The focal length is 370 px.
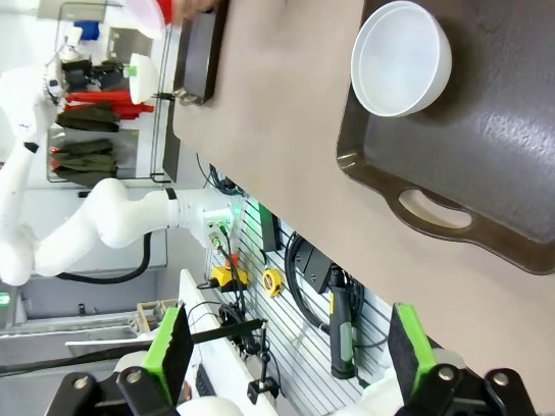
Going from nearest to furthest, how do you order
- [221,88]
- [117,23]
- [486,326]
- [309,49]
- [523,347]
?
[523,347]
[486,326]
[309,49]
[221,88]
[117,23]

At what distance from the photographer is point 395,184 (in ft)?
1.247

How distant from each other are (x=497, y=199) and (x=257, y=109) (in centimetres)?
46.3

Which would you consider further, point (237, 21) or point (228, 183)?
point (228, 183)

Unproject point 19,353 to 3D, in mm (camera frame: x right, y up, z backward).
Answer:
(-2604, -1460, -2870)

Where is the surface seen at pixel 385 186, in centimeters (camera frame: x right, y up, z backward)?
(11.5, 2.4, -38.4)

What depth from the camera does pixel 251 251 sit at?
1007mm

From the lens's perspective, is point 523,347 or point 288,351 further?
point 288,351

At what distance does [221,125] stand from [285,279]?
38.3cm

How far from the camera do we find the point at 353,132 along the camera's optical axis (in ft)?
1.387

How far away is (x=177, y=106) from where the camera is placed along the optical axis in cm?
109.6

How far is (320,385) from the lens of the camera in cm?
75.6

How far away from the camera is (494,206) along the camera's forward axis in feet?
0.947

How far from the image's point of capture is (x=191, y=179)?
12.576 ft

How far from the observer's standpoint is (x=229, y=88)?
0.759 metres

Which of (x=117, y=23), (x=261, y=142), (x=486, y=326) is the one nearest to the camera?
(x=486, y=326)

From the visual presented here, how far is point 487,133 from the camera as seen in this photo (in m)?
0.289

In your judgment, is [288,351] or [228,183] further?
[228,183]

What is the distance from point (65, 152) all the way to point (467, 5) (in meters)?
4.048

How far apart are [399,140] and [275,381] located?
0.757m

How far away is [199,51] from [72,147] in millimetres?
3297

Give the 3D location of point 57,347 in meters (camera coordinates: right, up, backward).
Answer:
(-2.261, -1.424, -3.129)

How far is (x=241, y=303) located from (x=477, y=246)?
2.659ft
